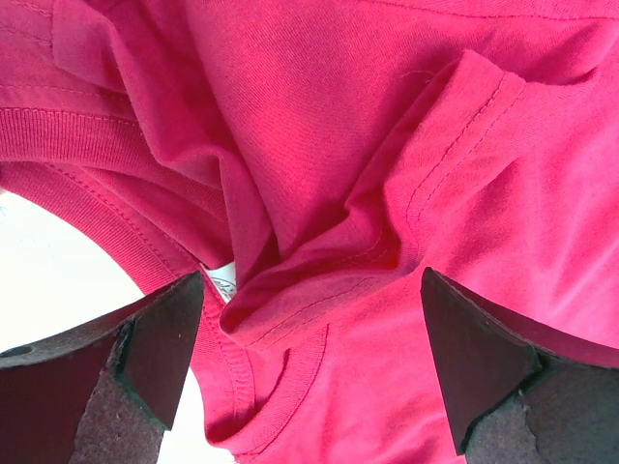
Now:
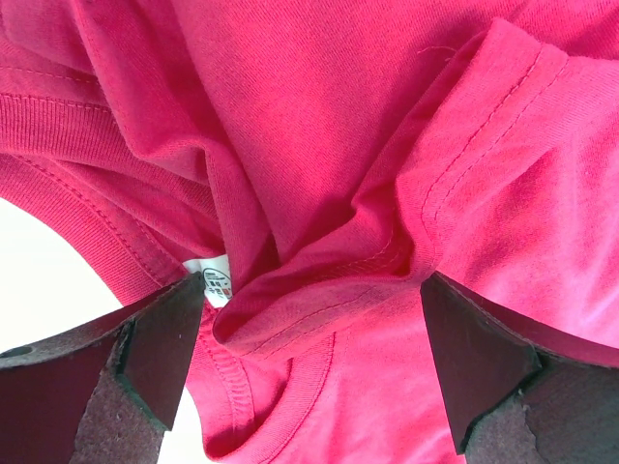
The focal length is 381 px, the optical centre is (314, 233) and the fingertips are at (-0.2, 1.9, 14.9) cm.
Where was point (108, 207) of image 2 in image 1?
[130, 210]
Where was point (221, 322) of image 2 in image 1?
[227, 315]
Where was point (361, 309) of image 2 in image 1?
[353, 301]
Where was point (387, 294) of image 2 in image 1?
[376, 286]
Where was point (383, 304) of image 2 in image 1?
[372, 297]
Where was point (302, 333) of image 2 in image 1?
[301, 324]
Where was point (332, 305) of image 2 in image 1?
[328, 297]
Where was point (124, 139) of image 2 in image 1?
[148, 148]
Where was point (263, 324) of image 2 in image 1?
[266, 315]
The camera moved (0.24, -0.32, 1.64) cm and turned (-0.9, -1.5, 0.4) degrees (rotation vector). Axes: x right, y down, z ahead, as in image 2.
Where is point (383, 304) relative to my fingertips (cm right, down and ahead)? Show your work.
Match in image 1: (372, 297)
Lens distortion: small, but the parallax is too slight for a reliable depth
Depth by eye ≈ 15.4 cm
Right of the camera = (x − centre x) × depth / focal length = (383 − 314) × 15.4 / 381 = 2.8 cm
Down from the camera = (y − centre y) × depth / focal length = (304 − 233) × 15.4 / 381 = 2.9 cm
Offset = (right, down, depth) − fingertips = (2.8, 2.9, 15.4) − (-0.2, 1.9, 14.9) = (3.0, 1.0, 0.5) cm
Is that point where the fingertips would close? maybe
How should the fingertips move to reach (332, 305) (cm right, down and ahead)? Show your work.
Match in image 1: (328, 297)
Lens distortion: small, but the parallax is too slight for a reliable depth
Depth by eye ≈ 13.3 cm
Right of the camera = (x − centre x) × depth / focal length = (332 − 314) × 13.3 / 381 = 0.6 cm
Down from the camera = (y − centre y) × depth / focal length = (305 − 233) × 13.3 / 381 = 2.5 cm
Offset = (right, down, depth) − fingertips = (0.6, 2.5, 13.3) − (-0.2, 1.9, 14.9) = (0.8, 0.6, -1.6) cm
Is that point where the fingertips would close? yes
